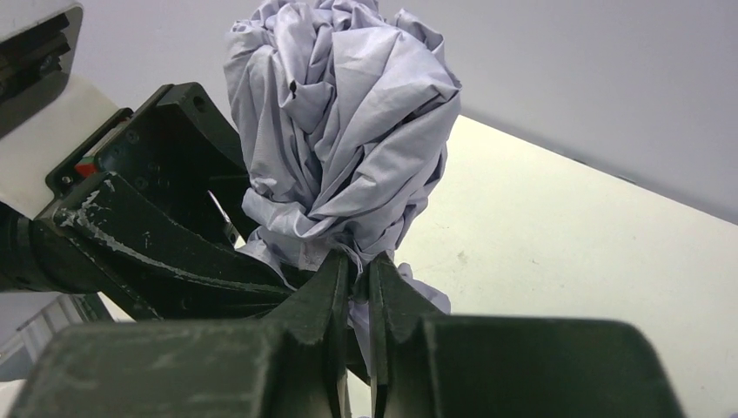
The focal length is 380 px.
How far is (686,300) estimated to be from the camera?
478mm

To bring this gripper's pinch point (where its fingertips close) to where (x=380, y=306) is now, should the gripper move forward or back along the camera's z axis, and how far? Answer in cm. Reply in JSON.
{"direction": "back", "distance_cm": 6.0}

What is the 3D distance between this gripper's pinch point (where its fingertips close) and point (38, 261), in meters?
0.14

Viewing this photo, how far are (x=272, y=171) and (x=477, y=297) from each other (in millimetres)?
476

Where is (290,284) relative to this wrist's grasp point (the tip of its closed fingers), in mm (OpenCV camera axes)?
(-28, 13, 6)

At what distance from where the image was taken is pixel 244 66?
0.361 ft

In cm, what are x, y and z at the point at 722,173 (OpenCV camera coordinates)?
(47.0, -4.6, 49.2)

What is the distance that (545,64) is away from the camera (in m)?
0.55

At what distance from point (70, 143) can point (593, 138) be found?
2.135ft

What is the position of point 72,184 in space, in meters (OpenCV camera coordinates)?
(-0.103, -0.008, 0.130)

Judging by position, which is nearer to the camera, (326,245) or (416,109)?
(416,109)

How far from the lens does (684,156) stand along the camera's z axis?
50.9 cm

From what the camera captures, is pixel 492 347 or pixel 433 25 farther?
pixel 433 25

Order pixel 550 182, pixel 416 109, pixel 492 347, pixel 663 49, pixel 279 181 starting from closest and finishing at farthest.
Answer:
pixel 492 347 → pixel 416 109 → pixel 279 181 → pixel 663 49 → pixel 550 182

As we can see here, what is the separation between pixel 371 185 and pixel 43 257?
0.15 m

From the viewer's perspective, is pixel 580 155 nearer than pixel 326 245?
No

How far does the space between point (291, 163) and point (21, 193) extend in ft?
0.29

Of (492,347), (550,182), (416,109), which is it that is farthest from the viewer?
(550,182)

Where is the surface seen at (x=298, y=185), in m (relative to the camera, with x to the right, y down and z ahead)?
(-0.022, -0.008, 0.122)

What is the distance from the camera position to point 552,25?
0.50m

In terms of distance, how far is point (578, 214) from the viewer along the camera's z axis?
1.893ft

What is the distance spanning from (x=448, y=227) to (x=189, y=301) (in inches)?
19.75

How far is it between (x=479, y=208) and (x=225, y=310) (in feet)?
1.72

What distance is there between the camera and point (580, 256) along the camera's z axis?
0.54 m

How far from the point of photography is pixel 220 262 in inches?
5.65

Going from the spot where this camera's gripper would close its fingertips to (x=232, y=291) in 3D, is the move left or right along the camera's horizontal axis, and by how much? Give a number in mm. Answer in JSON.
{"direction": "left", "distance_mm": 49}

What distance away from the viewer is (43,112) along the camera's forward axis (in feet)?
0.41
